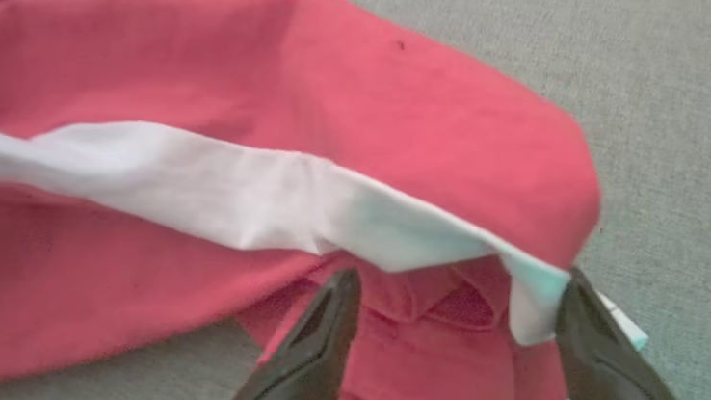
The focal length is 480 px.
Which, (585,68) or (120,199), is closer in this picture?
(120,199)

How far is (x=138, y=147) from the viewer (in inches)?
5.44

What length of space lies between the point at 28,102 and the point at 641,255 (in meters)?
0.194

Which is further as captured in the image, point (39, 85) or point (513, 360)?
point (39, 85)

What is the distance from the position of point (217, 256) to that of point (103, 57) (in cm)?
7.0

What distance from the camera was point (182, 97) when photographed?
0.148 metres

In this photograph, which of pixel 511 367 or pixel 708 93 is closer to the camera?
pixel 511 367

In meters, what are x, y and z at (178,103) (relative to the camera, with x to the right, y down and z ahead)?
(-0.048, -0.027, 0.147)

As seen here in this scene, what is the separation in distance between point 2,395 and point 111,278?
0.053 metres

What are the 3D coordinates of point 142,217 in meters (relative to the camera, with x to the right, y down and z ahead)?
(-0.056, 0.005, 0.139)

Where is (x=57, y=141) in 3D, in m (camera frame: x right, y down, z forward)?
(-0.079, -0.015, 0.145)

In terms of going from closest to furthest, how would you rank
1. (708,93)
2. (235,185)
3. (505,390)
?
1. (505,390)
2. (235,185)
3. (708,93)

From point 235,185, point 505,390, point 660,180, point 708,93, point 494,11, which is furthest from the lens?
point 494,11

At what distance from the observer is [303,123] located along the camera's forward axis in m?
0.128

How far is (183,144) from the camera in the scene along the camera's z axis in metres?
0.138

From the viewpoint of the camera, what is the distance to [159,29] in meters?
0.152

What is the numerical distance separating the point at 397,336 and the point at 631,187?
0.342ft

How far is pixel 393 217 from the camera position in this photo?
3.78 inches

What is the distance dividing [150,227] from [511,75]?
0.147 metres

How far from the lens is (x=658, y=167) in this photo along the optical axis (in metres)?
0.159

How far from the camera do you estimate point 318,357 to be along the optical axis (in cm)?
8.5

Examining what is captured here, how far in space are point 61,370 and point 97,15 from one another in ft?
0.345

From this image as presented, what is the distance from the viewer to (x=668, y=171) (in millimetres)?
158
